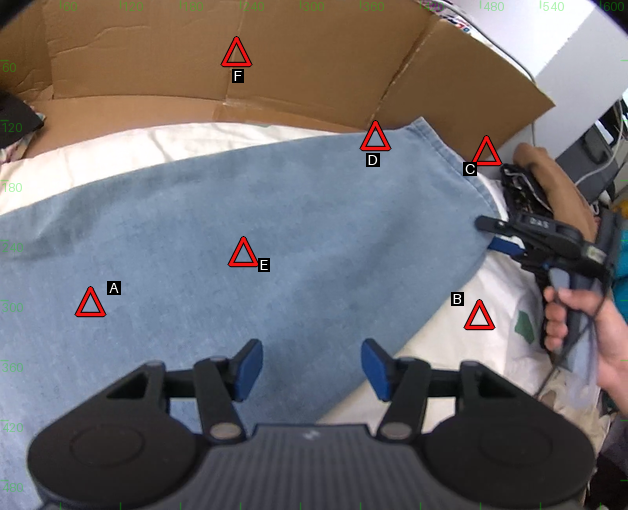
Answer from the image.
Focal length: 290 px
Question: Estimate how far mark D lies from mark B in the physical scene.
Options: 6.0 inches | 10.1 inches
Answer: 10.1 inches

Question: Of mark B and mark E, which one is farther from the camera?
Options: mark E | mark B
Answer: mark B

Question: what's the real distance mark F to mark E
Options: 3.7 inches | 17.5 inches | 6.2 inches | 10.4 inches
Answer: 10.4 inches

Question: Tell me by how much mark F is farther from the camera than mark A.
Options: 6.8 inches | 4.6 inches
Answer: 4.6 inches

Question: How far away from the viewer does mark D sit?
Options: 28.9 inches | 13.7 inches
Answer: 13.7 inches

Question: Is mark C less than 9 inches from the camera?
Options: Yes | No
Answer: No

